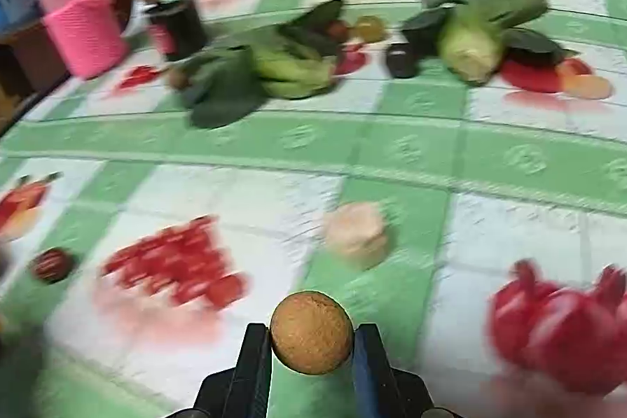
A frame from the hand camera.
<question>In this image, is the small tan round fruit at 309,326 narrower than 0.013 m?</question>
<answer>nope</answer>
